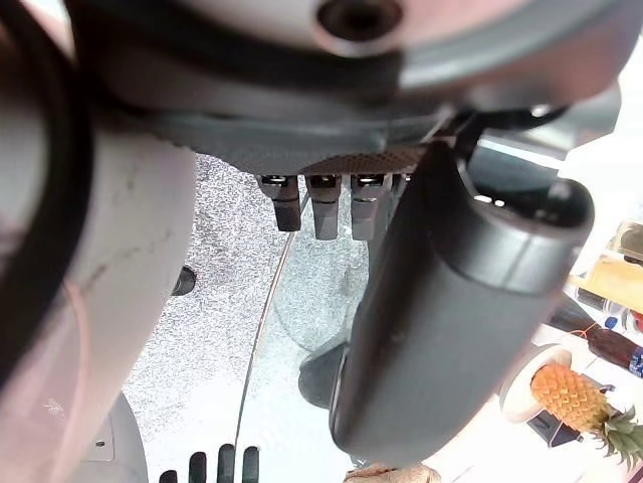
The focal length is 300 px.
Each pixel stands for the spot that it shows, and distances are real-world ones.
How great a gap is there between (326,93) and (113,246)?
64mm

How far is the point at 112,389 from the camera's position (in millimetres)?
92

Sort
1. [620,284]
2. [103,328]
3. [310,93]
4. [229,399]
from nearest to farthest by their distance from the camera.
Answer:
[310,93]
[103,328]
[620,284]
[229,399]

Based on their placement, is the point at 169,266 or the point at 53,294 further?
the point at 169,266

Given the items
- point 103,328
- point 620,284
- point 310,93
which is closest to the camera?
point 310,93

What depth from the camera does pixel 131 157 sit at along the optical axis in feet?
0.242

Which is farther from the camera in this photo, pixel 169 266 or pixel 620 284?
pixel 620 284

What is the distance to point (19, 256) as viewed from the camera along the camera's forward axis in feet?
0.214

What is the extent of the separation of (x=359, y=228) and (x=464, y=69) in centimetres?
11.7

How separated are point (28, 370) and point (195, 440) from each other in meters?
0.908

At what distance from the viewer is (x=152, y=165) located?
7.9 cm

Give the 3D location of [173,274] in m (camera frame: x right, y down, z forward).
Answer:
(-0.054, 0.007, 0.101)

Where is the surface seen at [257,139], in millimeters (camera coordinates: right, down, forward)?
(-17, -24, 65)

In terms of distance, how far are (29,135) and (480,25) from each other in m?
0.084

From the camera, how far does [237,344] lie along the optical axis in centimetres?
74.8

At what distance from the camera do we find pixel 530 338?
63 mm

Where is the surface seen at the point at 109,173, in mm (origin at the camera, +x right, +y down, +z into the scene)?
(-53, -19, 71)

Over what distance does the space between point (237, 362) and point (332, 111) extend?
81.1cm

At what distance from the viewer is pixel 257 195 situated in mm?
650

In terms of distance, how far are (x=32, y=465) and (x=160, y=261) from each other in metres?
0.061

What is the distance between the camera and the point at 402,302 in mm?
67

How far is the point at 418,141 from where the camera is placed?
6.3cm

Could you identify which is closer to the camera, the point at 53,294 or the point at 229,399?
the point at 53,294
